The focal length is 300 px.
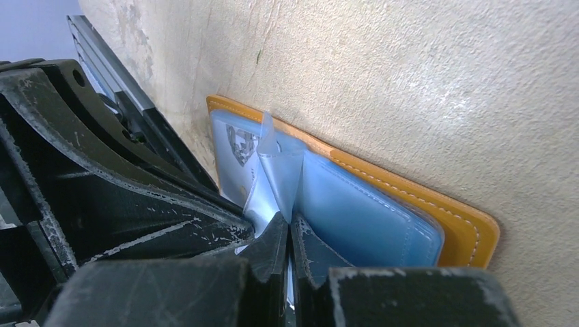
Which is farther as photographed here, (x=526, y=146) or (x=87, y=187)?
(x=87, y=187)

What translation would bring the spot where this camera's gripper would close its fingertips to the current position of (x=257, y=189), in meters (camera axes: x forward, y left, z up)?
(0.006, 0.017, 0.015)

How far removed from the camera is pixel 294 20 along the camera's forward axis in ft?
0.36

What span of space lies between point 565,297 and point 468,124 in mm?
49

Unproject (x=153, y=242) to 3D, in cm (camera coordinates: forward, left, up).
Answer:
(14.0, 6.7, -3.6)

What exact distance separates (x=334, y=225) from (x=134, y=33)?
25.0cm

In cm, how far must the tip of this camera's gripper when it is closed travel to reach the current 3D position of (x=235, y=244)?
3.4

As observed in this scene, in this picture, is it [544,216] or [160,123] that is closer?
[544,216]

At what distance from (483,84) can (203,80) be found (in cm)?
15.7

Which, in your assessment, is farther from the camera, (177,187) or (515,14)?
(177,187)

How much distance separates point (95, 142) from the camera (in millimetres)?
120

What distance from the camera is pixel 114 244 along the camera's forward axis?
133mm

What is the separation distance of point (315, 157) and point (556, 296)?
8.4 cm

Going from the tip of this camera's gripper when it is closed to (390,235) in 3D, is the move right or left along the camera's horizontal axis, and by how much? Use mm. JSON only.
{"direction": "right", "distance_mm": 33}

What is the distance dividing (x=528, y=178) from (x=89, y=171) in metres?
0.14

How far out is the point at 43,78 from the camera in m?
0.11

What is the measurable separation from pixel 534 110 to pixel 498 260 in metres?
0.04

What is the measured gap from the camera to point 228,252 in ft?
0.51

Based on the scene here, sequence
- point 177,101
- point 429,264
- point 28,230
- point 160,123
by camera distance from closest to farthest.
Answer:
point 429,264
point 28,230
point 177,101
point 160,123

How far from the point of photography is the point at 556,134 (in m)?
0.06

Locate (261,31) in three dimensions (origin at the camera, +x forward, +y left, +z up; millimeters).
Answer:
(127, 15, 59)

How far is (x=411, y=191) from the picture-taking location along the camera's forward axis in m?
0.09

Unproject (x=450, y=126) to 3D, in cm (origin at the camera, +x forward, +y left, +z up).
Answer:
(8.0, -4.2, 1.1)

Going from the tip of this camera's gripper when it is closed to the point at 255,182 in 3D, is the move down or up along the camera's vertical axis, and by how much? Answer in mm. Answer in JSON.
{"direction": "up", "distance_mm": 18}

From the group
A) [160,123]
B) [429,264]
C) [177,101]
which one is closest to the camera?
[429,264]

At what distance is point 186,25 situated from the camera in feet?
0.58

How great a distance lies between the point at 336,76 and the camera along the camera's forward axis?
0.342 ft
